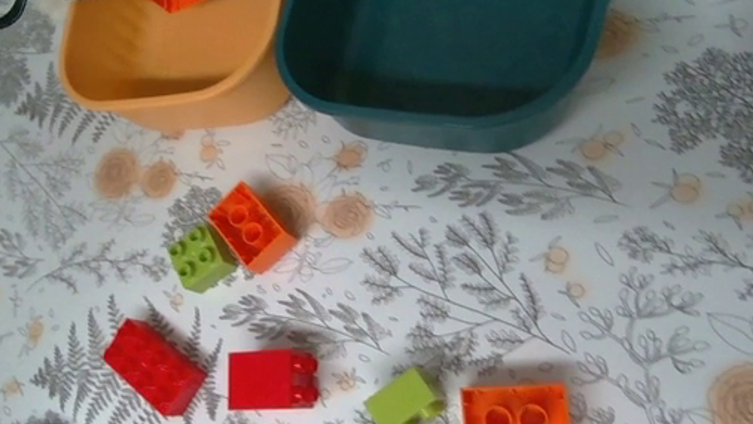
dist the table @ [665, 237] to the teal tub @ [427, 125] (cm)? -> 13.0 centimeters
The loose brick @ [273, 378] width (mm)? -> 31 millimeters
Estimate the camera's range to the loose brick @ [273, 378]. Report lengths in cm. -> 31.0 centimeters
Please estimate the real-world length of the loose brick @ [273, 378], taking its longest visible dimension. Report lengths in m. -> 0.049 meters
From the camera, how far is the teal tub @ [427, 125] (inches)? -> 10.8 inches
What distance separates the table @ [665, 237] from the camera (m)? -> 0.282 meters
